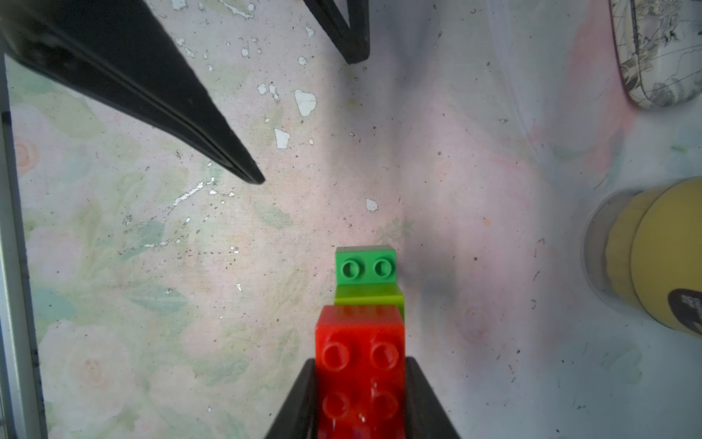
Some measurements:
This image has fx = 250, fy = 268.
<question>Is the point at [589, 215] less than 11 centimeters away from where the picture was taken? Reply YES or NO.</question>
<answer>NO.</answer>
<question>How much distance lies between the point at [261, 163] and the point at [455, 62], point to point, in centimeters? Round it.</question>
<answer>About 19 centimeters apart.</answer>
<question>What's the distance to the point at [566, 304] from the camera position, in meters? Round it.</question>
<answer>0.24 meters from the camera.</answer>
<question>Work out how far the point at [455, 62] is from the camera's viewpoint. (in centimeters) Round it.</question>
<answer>That's 22 centimeters.</answer>
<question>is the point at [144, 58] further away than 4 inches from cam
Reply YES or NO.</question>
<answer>NO.</answer>
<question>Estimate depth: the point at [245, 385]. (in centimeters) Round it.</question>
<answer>About 23 centimeters.</answer>
